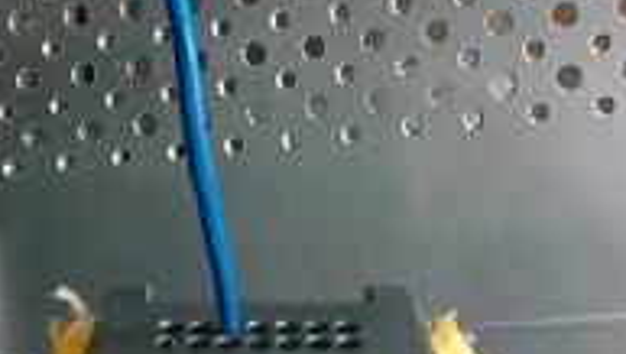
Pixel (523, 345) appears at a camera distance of 329 millimetres.
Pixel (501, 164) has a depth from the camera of 326 millimetres.
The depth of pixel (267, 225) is 333 millimetres.
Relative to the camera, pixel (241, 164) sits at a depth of 332 millimetres.
